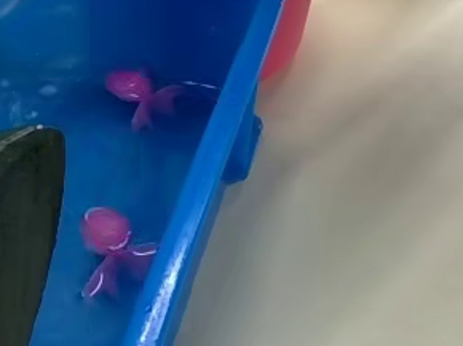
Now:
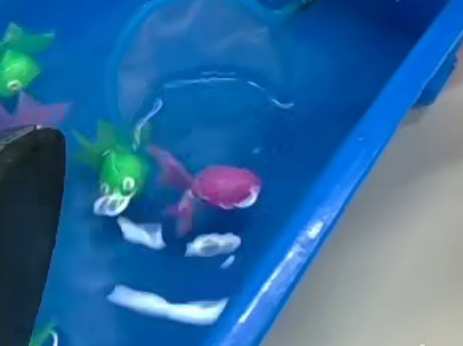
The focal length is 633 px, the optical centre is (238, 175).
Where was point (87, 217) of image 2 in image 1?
out of view
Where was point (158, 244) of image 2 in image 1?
out of view
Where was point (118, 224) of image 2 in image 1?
out of view
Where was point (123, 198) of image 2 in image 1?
out of view
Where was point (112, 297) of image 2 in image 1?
out of view
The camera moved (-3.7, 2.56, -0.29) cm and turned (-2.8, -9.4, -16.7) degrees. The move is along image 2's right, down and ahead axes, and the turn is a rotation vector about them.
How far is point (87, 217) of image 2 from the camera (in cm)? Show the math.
Same point in image 1: out of view, so can't triangulate
Depth ≈ 22.2 cm
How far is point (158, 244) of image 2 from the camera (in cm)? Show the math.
Same point in image 1: out of view, so can't triangulate
Depth ≈ 22.0 cm
